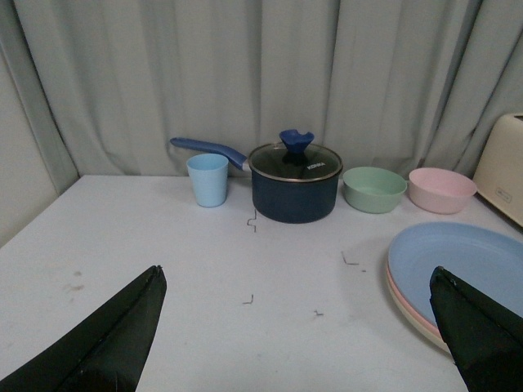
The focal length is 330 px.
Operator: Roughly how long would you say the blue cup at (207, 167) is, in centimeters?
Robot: 10.2 cm
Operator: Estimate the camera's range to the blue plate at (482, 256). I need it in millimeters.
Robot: 473 mm
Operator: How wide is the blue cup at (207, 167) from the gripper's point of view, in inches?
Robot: 2.5 in
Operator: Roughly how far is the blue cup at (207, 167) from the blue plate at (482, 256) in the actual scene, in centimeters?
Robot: 47.8 cm
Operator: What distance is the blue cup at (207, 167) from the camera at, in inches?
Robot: 24.8 in
